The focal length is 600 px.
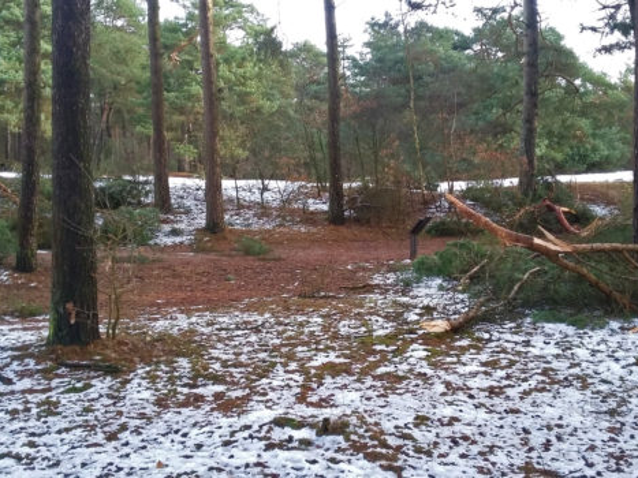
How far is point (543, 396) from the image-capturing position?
160 inches

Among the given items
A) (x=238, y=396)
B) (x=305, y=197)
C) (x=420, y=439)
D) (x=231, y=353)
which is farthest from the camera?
(x=305, y=197)

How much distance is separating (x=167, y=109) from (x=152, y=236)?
18391 millimetres

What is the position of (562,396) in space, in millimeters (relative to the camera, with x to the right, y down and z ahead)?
(1629, 1057, 4052)

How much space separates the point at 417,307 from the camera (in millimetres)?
6647

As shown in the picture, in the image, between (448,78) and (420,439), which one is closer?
(420,439)

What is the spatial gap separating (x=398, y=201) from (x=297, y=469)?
12.7 metres

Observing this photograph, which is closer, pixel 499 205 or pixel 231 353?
pixel 231 353

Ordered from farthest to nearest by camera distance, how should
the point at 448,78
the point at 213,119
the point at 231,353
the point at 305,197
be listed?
the point at 448,78
the point at 305,197
the point at 213,119
the point at 231,353

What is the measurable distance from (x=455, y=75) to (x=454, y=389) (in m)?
22.5

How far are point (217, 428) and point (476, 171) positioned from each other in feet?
47.1

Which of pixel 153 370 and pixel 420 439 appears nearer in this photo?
pixel 420 439

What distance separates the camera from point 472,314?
5.72 m

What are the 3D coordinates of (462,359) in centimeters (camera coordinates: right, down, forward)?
(114, 96, 482)

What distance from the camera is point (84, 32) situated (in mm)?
4868

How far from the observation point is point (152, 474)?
10.3 feet

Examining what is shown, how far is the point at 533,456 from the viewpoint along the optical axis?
330cm

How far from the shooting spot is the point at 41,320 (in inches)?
266

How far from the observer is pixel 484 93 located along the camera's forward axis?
82.8 feet

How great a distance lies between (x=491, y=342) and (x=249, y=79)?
2634 centimetres

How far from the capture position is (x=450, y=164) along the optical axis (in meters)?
17.8

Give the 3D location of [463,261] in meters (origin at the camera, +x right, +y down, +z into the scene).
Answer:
(1.81, 0.28, 7.57)

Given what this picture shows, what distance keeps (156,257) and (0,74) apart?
17601 mm
